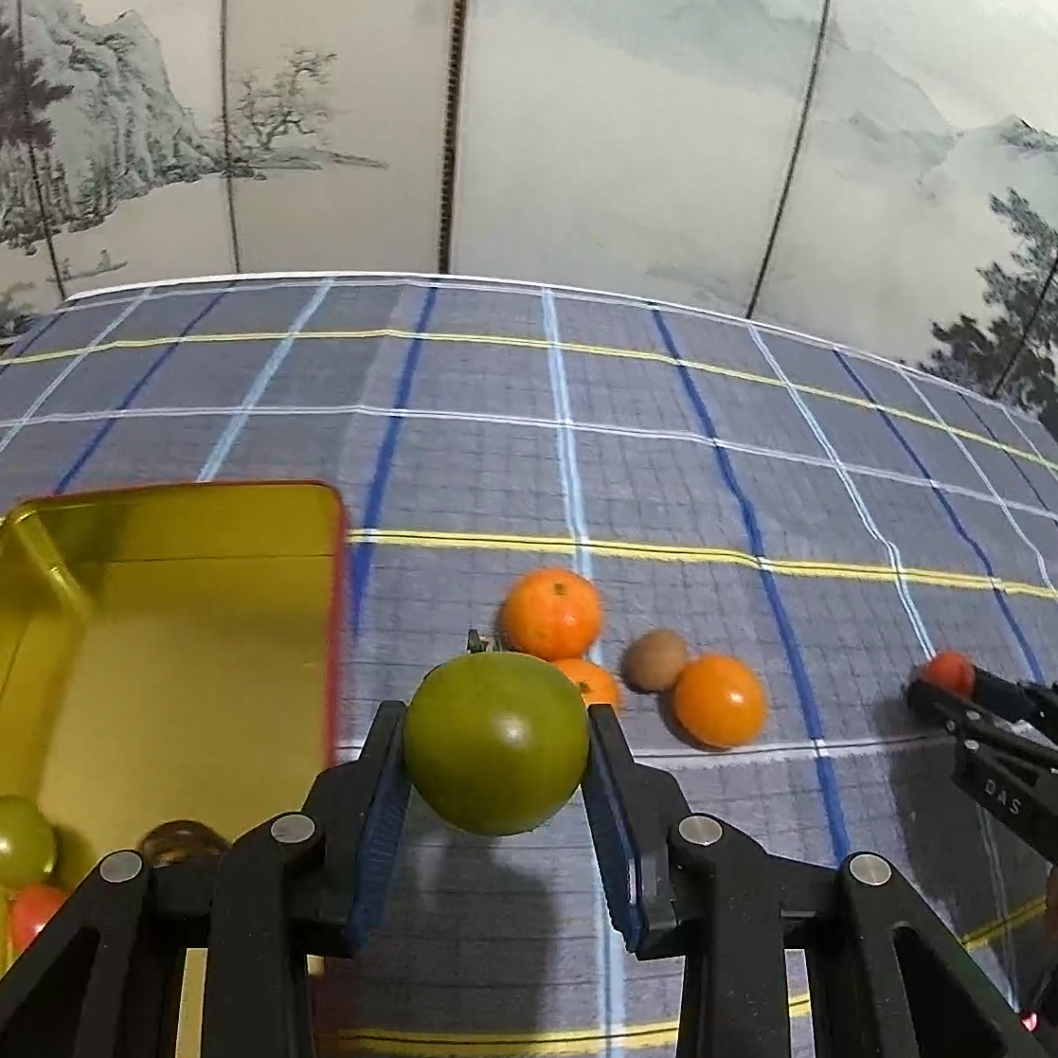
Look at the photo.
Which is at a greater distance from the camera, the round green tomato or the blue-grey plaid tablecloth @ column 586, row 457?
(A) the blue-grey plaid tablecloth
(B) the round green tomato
A
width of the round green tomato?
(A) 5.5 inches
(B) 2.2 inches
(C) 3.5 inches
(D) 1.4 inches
D
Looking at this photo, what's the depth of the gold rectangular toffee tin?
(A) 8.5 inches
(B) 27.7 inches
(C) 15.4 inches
A
